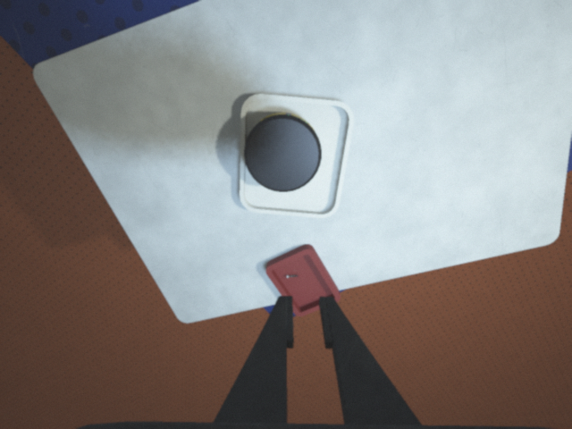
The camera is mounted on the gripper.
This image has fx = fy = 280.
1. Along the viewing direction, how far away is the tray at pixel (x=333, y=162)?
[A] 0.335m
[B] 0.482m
A
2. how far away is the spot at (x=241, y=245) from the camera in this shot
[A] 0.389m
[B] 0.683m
A
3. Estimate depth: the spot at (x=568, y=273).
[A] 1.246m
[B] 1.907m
A
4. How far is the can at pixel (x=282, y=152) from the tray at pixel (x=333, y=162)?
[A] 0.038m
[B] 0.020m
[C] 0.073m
C
